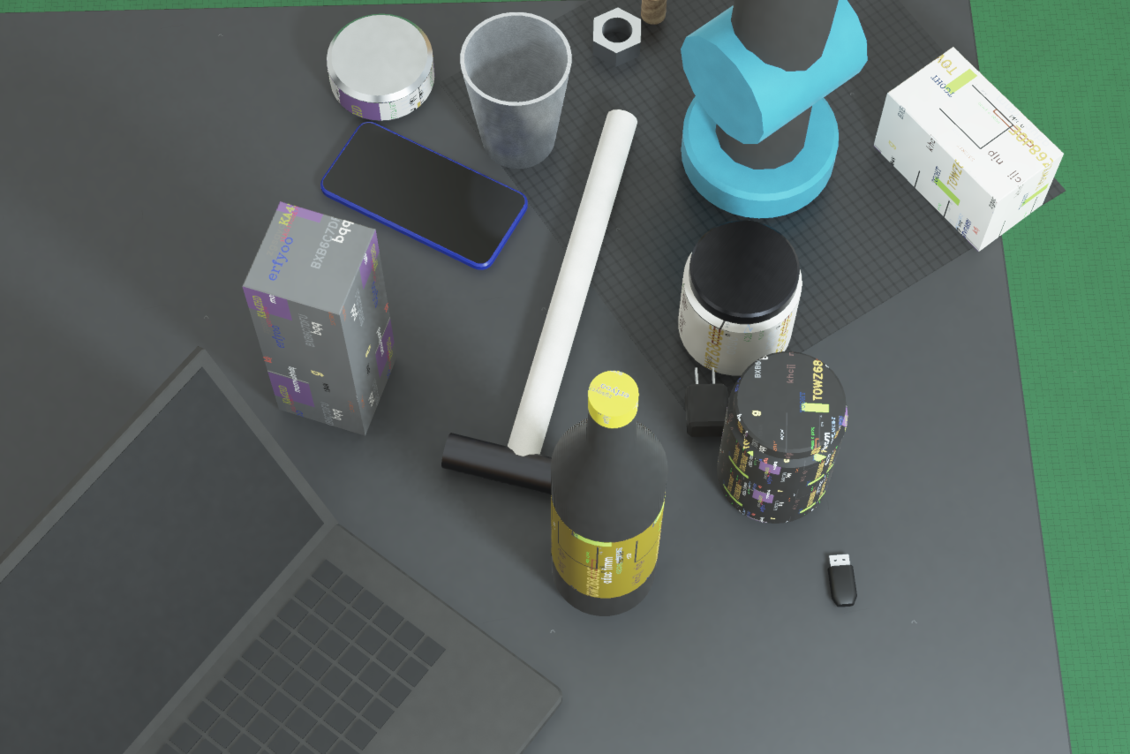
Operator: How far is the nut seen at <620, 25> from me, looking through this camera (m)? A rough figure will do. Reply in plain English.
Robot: The nut seen at <620, 25> sits about 1.7 m away.
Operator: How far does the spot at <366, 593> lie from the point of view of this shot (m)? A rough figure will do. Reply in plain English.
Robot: It's roughly 1.5 m from the lens.
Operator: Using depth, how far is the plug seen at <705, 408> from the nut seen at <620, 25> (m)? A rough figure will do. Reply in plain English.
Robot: I get 0.4 m.
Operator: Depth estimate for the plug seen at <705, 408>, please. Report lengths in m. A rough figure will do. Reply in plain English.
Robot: It's roughly 1.5 m from the lens.
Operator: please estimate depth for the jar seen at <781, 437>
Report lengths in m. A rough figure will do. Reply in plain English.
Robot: 1.4 m, roughly.
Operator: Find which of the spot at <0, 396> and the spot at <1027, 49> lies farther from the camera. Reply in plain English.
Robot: The spot at <1027, 49> is the farther one.
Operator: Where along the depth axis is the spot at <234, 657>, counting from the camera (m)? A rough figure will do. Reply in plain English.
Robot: Its depth is about 1.5 m.
